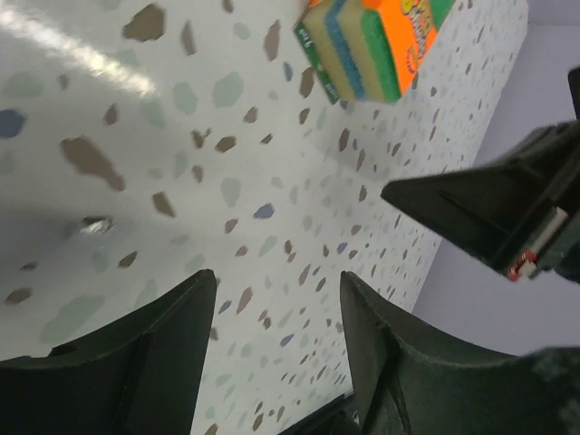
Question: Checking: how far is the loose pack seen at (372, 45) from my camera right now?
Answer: The loose pack seen at (372, 45) sits about 7.7 in away.

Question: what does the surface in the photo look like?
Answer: it's a pale, slightly shiny surface with scattered brown, grey-green and bluish speckles.

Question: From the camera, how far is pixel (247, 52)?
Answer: Roughly 7.2 in.

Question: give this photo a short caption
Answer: gripper above a speckled surface

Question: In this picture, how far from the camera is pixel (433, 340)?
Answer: 3.1 in or so.

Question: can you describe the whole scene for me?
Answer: a pale surface with a terrazzo-like speckled pattern fills most of the view, with a colourful orange, green, yellow and blue item near the top. two black gripper fingers reach in from the bottom, and another dark object with ridged edges sticks in from the right. there's a plain greyish area past the surface's edge on the right.

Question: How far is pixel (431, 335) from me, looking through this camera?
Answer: About 3.2 in.

